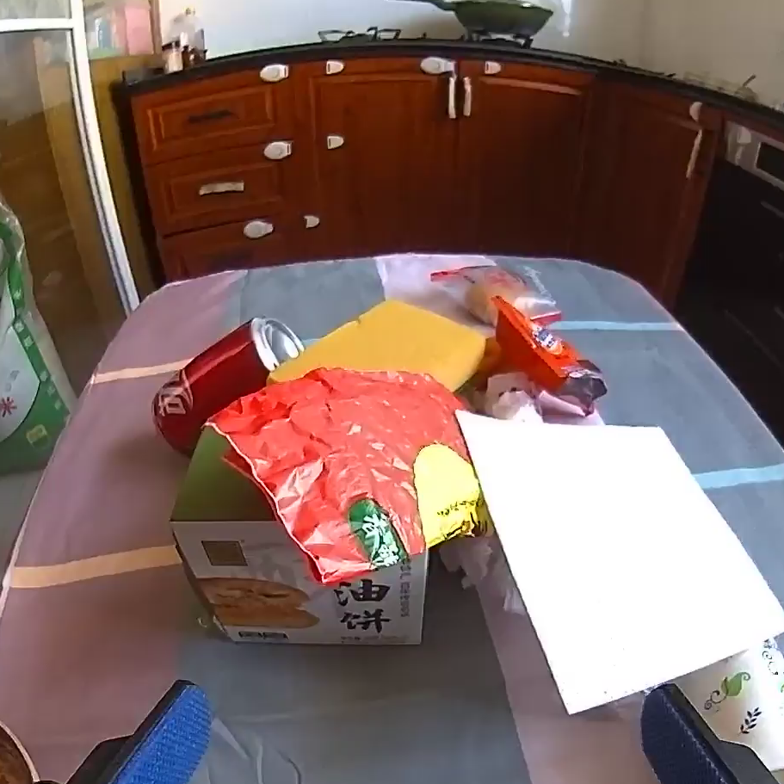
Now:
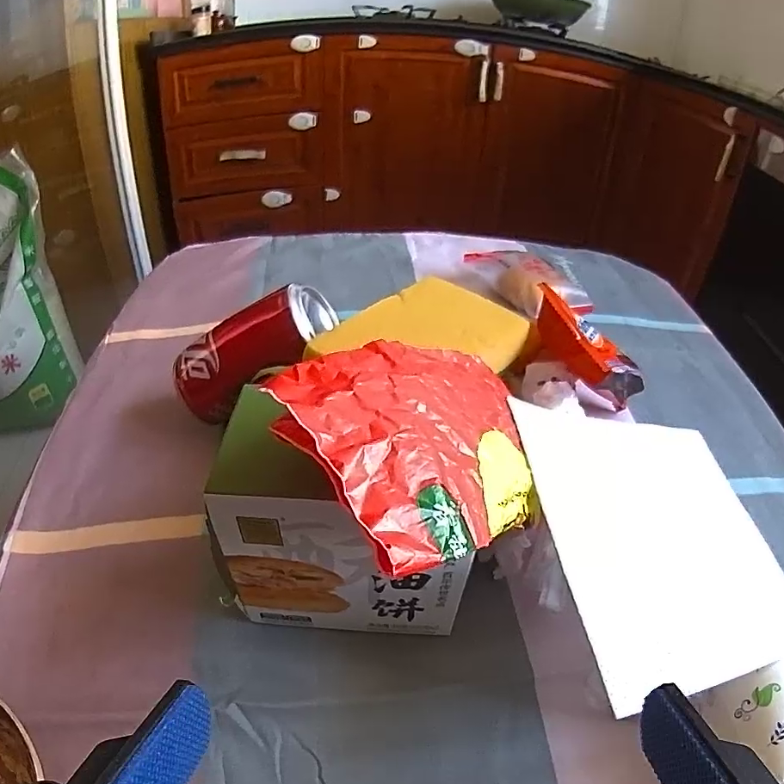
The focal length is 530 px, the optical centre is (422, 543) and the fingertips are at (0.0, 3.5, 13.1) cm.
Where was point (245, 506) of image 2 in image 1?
[208, 531]
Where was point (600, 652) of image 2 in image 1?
[548, 650]
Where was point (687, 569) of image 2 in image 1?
[642, 565]
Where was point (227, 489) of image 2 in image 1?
[191, 516]
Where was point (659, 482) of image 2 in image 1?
[621, 481]
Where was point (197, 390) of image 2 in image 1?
[175, 425]
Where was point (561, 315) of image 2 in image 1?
[516, 326]
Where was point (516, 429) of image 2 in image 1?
[464, 441]
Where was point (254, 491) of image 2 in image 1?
[215, 516]
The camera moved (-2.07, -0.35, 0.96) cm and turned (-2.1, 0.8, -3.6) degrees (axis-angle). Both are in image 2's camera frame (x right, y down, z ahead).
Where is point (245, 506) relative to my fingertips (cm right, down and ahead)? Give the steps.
Match in image 1: (208, 531)
Lens distortion: too large to triangulate
Estimated depth ≈ 17.1 cm
Right of the camera ≈ -5.9 cm
Down from the camera ≈ -1.2 cm
Offset = (right, down, depth) - fingertips = (-5.9, -1.2, 17.1) - (0.0, 3.5, 13.1) = (-5.9, -4.7, 4.0) cm
Is that point where the fingertips would close? no
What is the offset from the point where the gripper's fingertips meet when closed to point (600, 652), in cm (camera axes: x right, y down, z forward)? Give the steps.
Match in image 1: (548, 650)
Lens distortion: too large to triangulate
Estimated depth ≈ 16.8 cm
Right of the camera ≈ 6.0 cm
Down from the camera ≈ 3.7 cm
Offset = (right, down, depth) - fingertips = (6.0, 3.7, 16.8) - (0.0, 3.5, 13.1) = (6.0, 0.2, 3.7) cm
Is that point where the fingertips would close? no
